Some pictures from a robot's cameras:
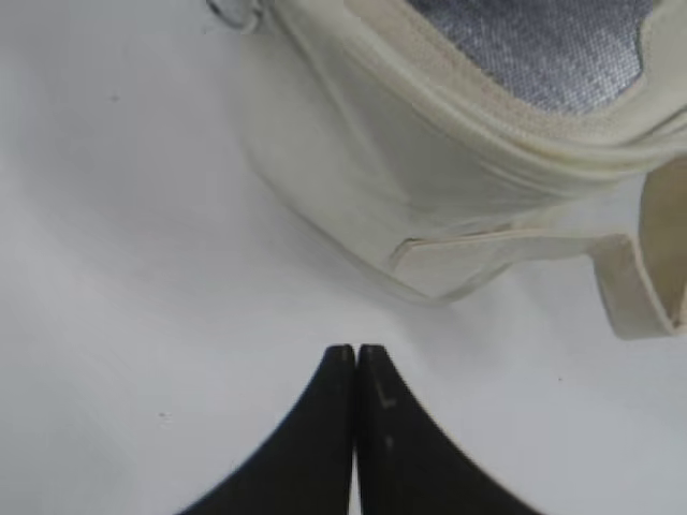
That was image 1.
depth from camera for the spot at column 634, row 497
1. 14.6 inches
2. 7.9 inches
2
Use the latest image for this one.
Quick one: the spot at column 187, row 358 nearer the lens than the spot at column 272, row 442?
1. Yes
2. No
2
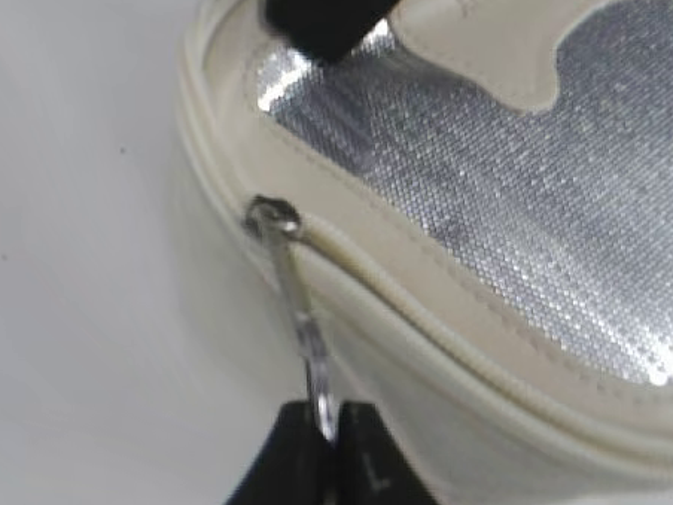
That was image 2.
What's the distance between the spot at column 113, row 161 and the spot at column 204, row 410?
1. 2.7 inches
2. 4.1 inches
2
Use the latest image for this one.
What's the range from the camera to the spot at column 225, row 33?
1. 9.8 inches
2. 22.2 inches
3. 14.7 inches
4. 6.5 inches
4
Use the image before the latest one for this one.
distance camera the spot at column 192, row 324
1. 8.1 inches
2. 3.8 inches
1
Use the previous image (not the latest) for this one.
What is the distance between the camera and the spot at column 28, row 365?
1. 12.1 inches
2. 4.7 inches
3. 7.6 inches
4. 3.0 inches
3
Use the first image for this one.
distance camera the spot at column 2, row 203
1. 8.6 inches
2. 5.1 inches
1
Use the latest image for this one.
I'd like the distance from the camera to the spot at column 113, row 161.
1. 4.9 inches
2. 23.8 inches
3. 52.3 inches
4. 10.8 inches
4
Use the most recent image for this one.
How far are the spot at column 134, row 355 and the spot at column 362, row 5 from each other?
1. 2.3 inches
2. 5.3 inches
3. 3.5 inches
2
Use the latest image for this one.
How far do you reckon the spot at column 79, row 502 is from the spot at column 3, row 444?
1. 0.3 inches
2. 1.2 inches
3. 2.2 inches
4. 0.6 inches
2
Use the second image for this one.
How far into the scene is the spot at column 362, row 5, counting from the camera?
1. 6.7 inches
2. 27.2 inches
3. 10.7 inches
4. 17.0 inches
1
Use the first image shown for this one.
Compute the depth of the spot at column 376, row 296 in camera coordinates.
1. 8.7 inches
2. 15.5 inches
1
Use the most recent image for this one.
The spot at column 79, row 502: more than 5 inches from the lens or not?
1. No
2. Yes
2
